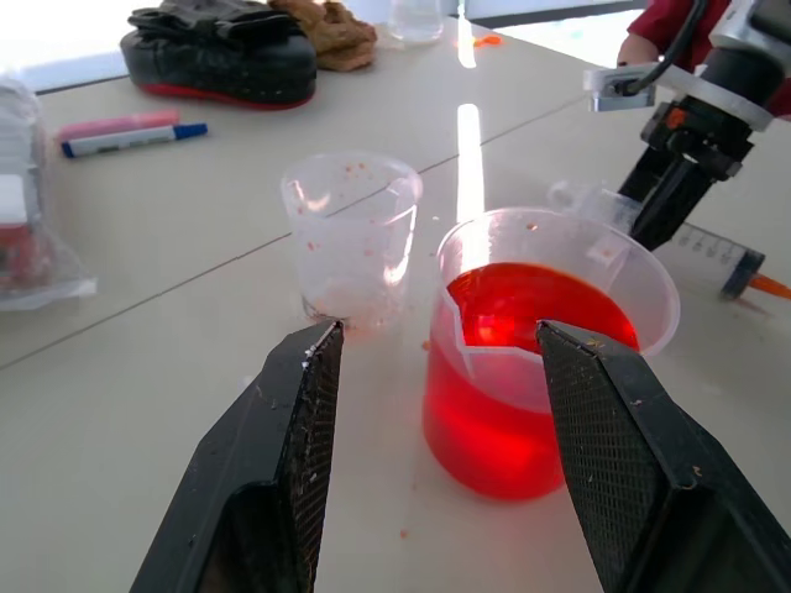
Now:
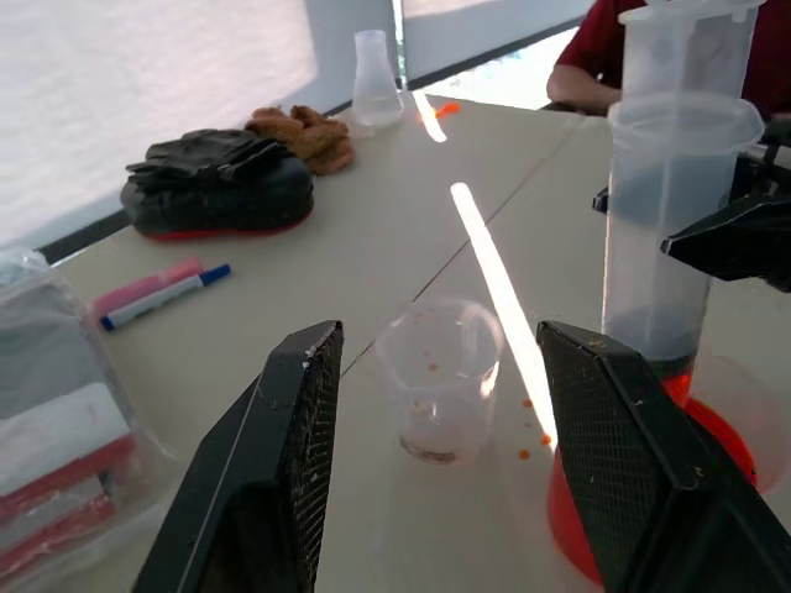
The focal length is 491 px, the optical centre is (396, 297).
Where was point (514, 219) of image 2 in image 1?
[514, 146]
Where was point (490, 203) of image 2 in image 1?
[494, 128]
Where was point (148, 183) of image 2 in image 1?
[148, 28]
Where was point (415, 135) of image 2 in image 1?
[445, 56]
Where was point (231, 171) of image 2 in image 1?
[228, 28]
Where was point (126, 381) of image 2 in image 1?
[67, 203]
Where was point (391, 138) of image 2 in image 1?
[419, 55]
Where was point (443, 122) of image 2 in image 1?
[478, 51]
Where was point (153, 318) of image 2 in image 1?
[115, 155]
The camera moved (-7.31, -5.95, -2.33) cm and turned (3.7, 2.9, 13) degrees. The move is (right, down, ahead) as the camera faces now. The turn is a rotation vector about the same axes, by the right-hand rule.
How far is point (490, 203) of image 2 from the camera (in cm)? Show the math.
In image 1: (494, 128)
Lens distortion: small
With the camera's turn undone = (494, 128) rotated by (-3.7, -2.9, -13) degrees = (431, 149)
Shift in x = 431 - 490 = -59 px
Pixels from centre = 431 - 396 = 35 px
Depth = (focal length × move right - pixels from centre × move ahead) / shift = (491 × (-7.31) - 35 × (-2.33)) / (-59) = (-3589.21 - (-81.55)) / (-59) = -3507.66 / (-59) = 59.5 cm
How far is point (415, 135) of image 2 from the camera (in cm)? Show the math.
In image 1: (445, 56)
Lens distortion: small
With the camera's turn undone = (445, 56) rotated by (-3.7, -2.9, -13) degrees = (369, 92)
Shift in x = 369 - 415 = -46 px
Pixels from centre = 369 - 396 = -27 px
Depth = (focal length × move right - pixels from centre × move ahead) / shift = (491 × (-7.31) - (-27) × (-2.33)) / (-46) = (-3589.21 - 62.91) / (-46) = -3652.12 / (-46) = 79.4 cm
